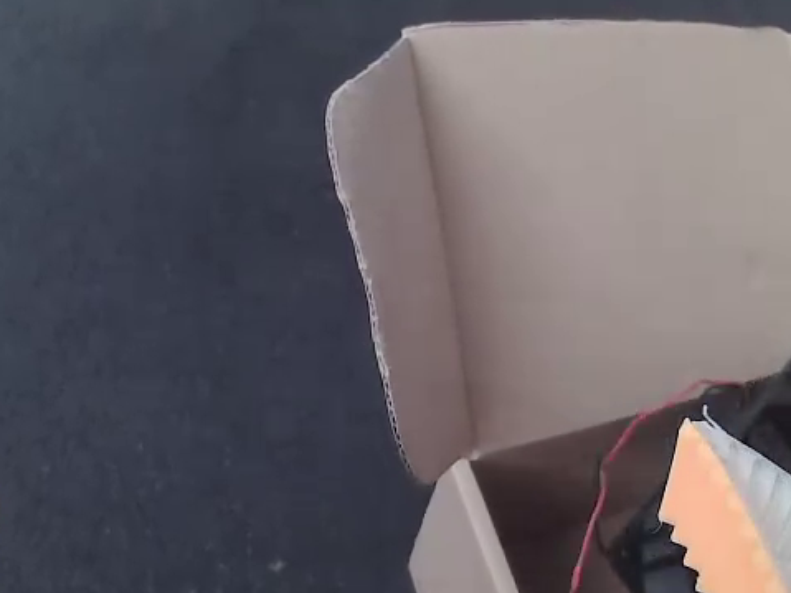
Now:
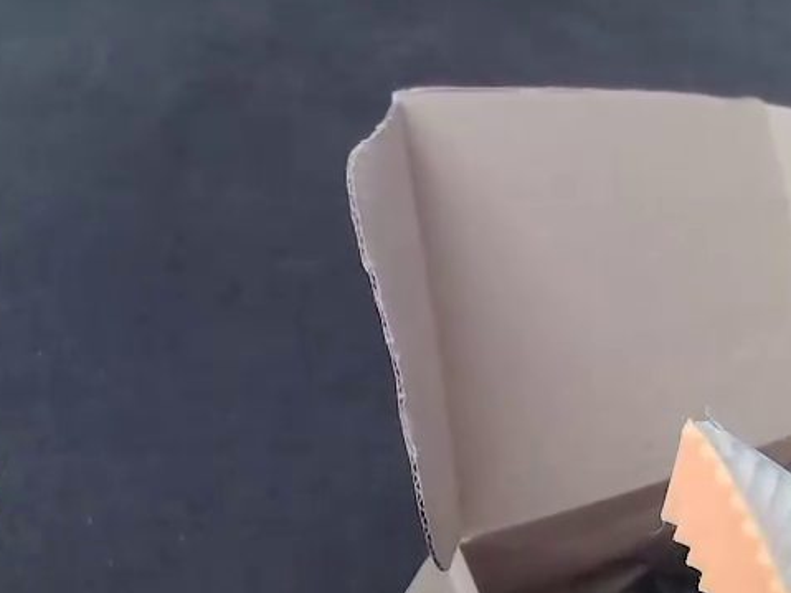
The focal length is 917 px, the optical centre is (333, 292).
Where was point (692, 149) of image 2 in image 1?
[708, 80]
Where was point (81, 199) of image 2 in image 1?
[138, 140]
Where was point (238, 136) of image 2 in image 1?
[291, 75]
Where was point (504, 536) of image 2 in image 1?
[517, 454]
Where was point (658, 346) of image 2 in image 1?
[672, 271]
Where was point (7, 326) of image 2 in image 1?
[65, 263]
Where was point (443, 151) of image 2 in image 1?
[452, 84]
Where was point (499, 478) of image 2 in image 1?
[510, 397]
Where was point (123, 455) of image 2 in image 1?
[172, 381]
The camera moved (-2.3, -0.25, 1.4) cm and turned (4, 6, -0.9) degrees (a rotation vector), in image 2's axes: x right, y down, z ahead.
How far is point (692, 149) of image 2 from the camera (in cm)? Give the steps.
In image 1: (708, 80)
Lens distortion: too large to triangulate
Depth ≈ 29.0 cm
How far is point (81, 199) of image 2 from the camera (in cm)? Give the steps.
In image 1: (138, 140)
Lens distortion: too large to triangulate
Depth ≈ 43.3 cm
